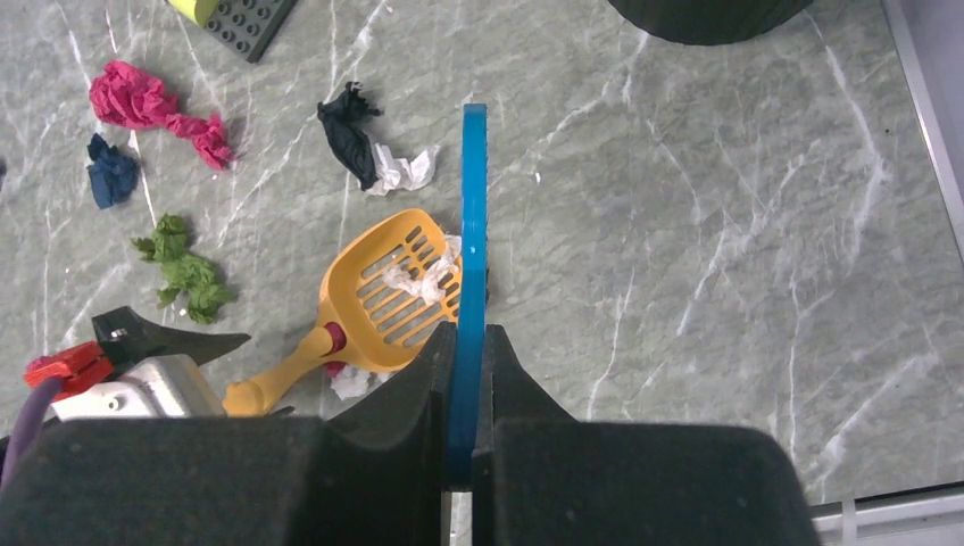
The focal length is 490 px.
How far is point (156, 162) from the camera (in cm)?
43.6
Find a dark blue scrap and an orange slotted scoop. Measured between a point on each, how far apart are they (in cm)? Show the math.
Dark blue scrap: at (111, 171), depth ~ 42.3 cm
Orange slotted scoop: at (387, 321), depth ~ 39.7 cm
Offset in the image plane ~ 27.6 cm
Depth offset = 42.3 - 39.7 = 2.6 cm
Straight-line distance = sqrt(offset in the image plane**2 + depth offset**2) = sqrt(27.6**2 + 2.6**2) = 27.7 cm
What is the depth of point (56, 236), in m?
0.45
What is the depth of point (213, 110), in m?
0.43
